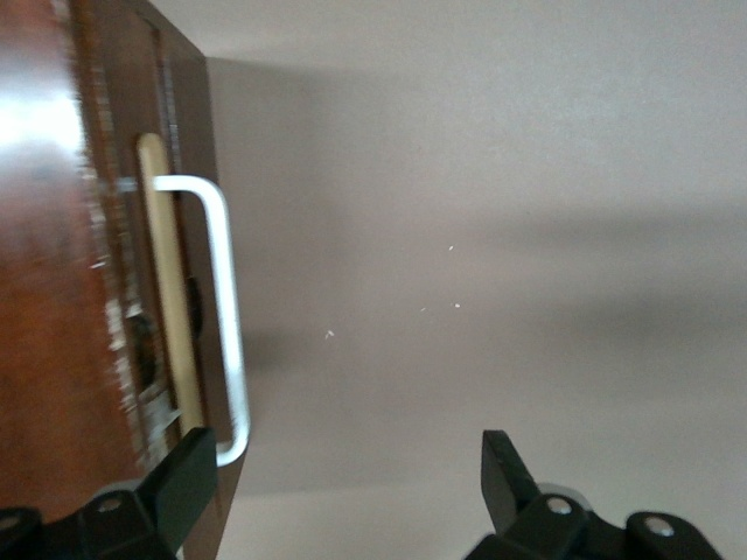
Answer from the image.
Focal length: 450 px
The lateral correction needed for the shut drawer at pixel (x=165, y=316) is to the left.
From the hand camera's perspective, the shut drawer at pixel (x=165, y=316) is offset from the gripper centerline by 4.0 centimetres up.
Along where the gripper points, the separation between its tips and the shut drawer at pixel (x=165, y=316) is 7.2 centimetres.
